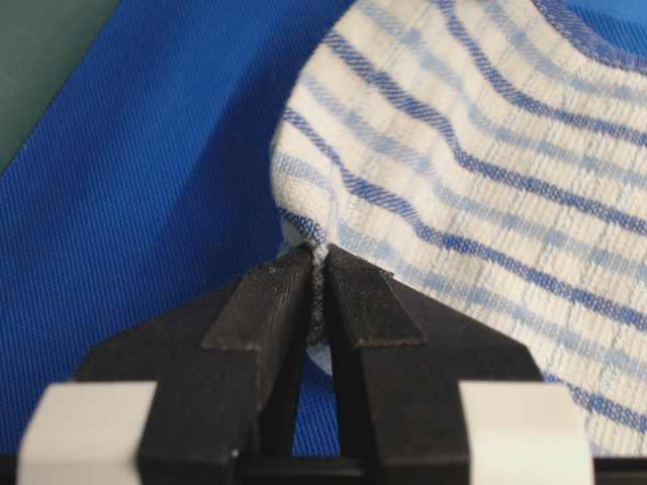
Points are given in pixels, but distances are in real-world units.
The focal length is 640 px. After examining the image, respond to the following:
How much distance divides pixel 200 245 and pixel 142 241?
1.8cm

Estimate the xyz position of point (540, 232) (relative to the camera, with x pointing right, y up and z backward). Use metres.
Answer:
(0.064, 0.002, -0.181)

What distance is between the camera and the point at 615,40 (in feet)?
0.669

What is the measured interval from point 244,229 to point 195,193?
0.066 ft

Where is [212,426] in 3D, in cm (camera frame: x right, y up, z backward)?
(-1.1, -2.2, -7.4)

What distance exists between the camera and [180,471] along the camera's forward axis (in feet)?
0.228

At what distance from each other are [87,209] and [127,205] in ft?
0.043

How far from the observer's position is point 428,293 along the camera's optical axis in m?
0.177

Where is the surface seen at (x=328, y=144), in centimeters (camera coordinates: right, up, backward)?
(0.4, 2.6, -18.0)

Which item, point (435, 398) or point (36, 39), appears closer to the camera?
point (435, 398)

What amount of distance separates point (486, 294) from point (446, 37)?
0.266 feet

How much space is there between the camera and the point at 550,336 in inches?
6.68

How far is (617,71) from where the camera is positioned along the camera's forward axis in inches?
7.78

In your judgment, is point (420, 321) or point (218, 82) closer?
point (420, 321)

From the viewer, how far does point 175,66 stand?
21.7 centimetres

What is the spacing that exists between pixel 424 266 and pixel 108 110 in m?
0.116

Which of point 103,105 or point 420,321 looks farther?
point 103,105

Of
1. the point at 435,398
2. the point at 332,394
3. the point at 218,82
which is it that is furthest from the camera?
the point at 218,82

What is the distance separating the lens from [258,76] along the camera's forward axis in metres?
0.212

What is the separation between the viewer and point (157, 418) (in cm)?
7.3

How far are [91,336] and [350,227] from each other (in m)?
0.080

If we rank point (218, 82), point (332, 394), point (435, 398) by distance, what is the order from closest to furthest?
point (435, 398) < point (332, 394) < point (218, 82)

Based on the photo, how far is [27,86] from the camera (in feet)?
0.723
